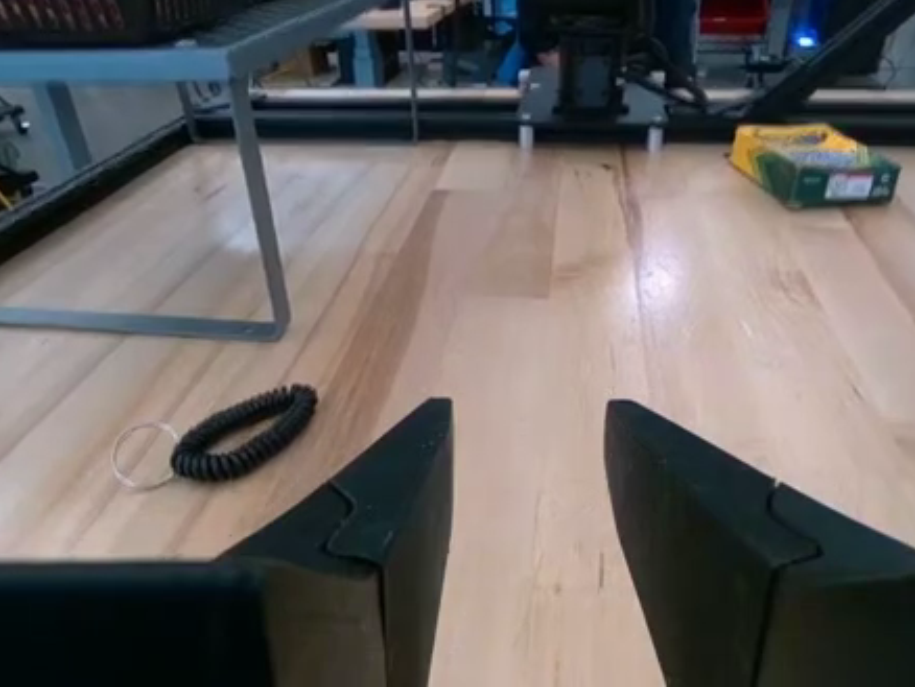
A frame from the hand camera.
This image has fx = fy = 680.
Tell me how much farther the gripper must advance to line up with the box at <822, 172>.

34.8cm.

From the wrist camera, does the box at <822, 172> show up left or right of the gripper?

Right.

